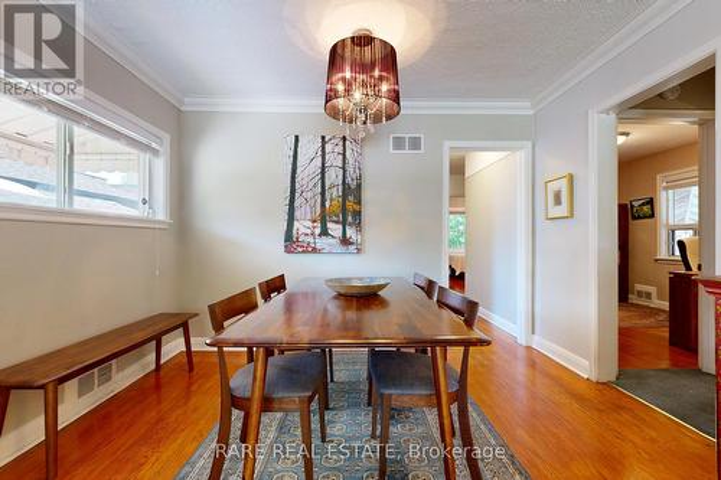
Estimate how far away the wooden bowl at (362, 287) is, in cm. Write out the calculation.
Edges: (325, 284), (389, 284)
Physical span ≈ 36.9 cm
Span in the image = 389 - 325 = 64 px
Focal length ≈ 320 px
Distance = focal length * physical span / span in the image = 320 * 36.9 / 64 = 184.5 cm
